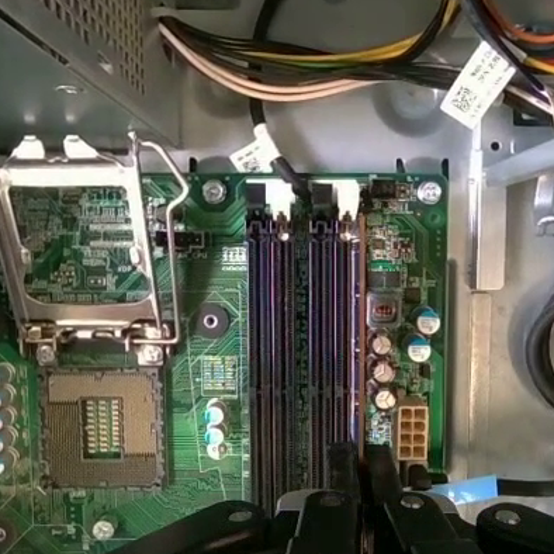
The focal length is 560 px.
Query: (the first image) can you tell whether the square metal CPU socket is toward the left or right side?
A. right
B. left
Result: B
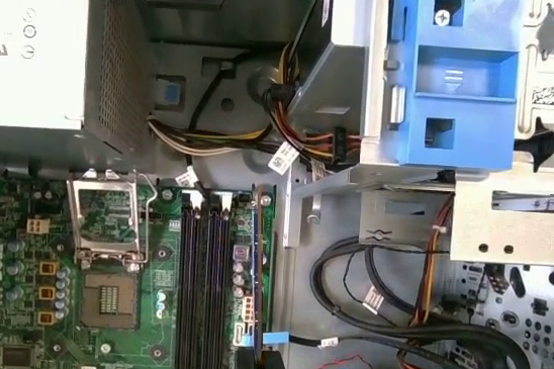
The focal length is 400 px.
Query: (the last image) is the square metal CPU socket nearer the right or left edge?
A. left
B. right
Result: A
